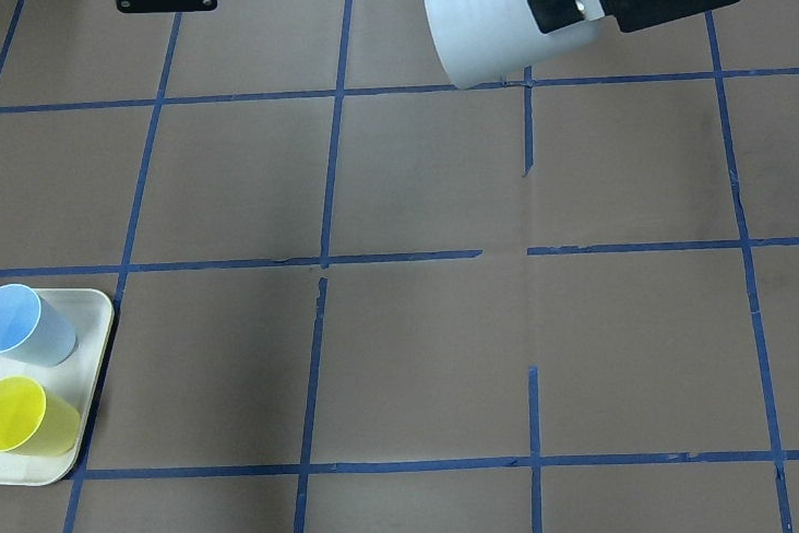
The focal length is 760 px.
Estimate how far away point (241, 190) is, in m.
0.941
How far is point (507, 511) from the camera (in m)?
0.767
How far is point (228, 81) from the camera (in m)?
1.007
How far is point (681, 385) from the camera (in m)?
0.807
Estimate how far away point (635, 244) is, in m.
0.879
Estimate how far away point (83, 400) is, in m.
0.834
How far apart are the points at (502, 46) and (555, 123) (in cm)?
55.3
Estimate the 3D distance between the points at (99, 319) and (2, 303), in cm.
9.5
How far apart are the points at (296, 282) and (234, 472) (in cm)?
21.9
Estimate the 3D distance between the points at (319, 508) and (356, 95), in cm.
51.2
